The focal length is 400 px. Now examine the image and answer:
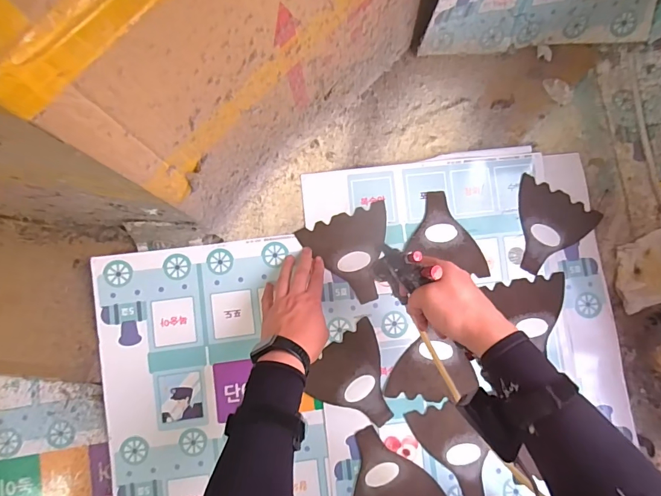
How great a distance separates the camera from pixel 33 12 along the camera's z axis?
0.215 m

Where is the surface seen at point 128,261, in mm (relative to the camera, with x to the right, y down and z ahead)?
(-296, 20, 605)

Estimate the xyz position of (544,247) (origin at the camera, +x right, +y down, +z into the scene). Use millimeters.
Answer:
(324, -1, 587)

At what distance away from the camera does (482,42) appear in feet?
2.008

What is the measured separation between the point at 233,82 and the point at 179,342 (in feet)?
1.247

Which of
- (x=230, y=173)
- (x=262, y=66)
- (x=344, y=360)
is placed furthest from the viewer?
(x=344, y=360)

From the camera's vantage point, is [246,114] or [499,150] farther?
[499,150]

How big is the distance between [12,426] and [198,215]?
43.2cm

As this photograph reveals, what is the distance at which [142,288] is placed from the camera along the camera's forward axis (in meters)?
0.604

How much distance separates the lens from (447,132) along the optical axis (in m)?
0.618

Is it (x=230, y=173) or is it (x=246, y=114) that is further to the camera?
(x=230, y=173)

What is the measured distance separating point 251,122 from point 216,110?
7.3 centimetres

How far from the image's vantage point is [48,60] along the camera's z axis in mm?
236

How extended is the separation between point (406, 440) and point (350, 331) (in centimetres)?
17.4

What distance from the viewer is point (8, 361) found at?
0.610m

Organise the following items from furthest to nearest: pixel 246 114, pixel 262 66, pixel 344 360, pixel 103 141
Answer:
pixel 344 360
pixel 246 114
pixel 262 66
pixel 103 141

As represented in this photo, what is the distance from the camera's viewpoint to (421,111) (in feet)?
2.047

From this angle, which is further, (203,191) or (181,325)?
(181,325)

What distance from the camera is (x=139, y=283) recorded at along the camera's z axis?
606 mm

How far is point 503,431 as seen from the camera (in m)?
0.375

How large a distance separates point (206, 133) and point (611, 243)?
23.31 inches

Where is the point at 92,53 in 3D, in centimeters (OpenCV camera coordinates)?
(-14.7, -12.0, 25.5)

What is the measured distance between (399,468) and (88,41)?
0.594 metres
